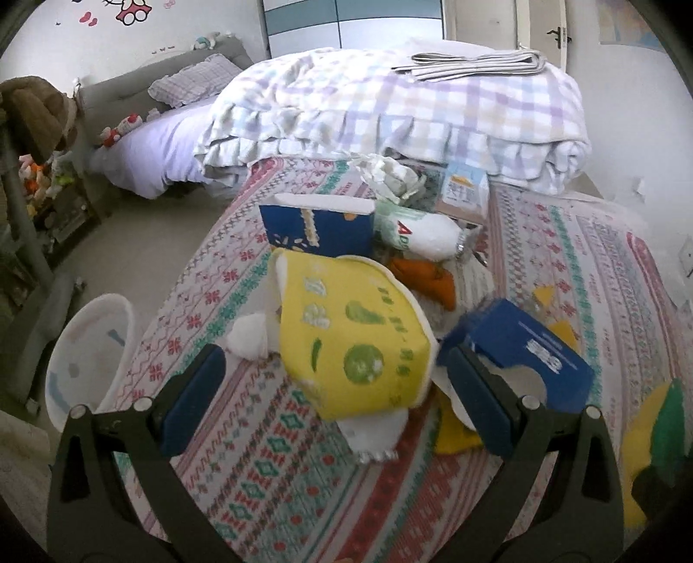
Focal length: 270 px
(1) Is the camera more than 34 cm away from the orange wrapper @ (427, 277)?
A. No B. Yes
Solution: A. No
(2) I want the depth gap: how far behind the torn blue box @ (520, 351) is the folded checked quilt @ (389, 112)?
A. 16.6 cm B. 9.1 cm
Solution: A. 16.6 cm
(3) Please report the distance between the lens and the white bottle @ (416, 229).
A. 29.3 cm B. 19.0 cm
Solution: B. 19.0 cm
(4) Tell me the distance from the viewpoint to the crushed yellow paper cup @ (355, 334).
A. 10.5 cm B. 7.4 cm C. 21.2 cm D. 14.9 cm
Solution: A. 10.5 cm
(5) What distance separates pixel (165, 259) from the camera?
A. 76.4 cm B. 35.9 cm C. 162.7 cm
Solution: A. 76.4 cm
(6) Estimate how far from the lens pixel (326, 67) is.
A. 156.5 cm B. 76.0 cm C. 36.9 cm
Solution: C. 36.9 cm
